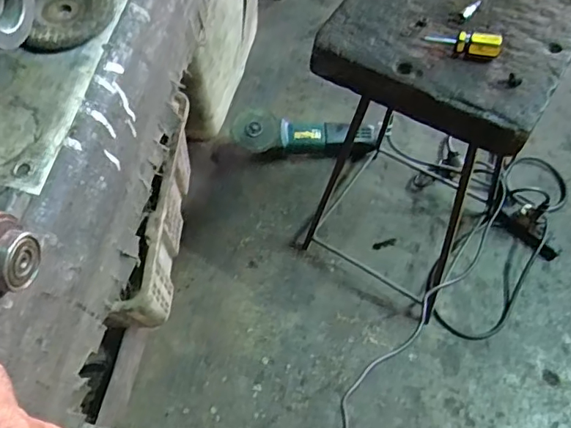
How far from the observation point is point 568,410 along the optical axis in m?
0.824

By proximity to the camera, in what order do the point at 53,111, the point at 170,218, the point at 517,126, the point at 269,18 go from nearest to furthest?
1. the point at 53,111
2. the point at 517,126
3. the point at 170,218
4. the point at 269,18

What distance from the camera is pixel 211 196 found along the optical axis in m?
1.031

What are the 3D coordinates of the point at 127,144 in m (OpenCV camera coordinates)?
(-0.144, -0.063, 0.461)

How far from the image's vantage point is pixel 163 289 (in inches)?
29.24

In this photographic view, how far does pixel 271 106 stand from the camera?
45.05 inches

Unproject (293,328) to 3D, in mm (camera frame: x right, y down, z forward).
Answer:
(14, 201, 891)

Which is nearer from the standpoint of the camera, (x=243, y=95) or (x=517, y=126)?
(x=517, y=126)

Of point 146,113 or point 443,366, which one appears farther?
point 443,366

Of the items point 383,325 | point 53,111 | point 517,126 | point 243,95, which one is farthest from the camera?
point 243,95

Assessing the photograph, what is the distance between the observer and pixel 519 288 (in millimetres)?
915

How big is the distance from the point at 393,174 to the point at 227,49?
413mm

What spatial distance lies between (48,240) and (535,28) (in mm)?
518

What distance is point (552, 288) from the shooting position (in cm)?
92.1

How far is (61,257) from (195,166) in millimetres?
689

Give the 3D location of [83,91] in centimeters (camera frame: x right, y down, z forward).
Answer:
(-16.7, -10.1, 42.0)

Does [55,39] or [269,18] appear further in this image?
[269,18]

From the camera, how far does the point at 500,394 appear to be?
83.6cm

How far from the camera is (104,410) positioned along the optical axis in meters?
0.747

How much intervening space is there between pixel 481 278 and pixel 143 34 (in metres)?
0.720

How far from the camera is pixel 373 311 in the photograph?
0.908 m

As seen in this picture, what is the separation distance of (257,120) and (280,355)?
1.448 ft

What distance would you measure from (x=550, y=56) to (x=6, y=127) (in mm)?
515
